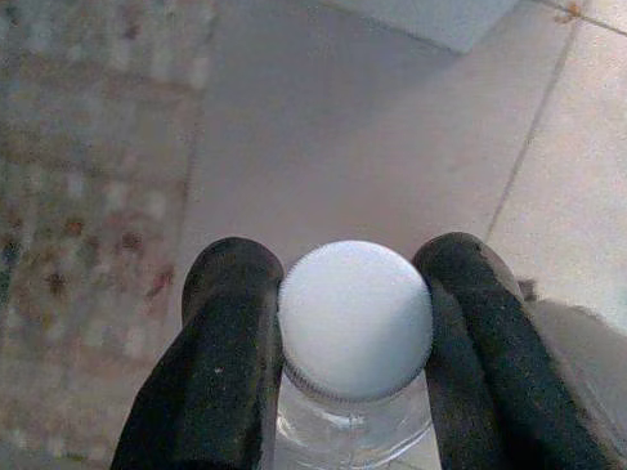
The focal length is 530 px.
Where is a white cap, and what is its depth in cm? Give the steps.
Pixel: (354, 301)
Opposite edges: (355, 241), (355, 399)
Size in pixels = 399 − 241 = 158 px
Actual size ≈ 2.6 cm
Distance = focal length × actual size ÷ size in pixels = 530 × 2.6 ÷ 158 = 8.7 cm
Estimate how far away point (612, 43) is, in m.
0.62
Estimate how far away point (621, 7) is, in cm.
62.0
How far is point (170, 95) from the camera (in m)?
0.64
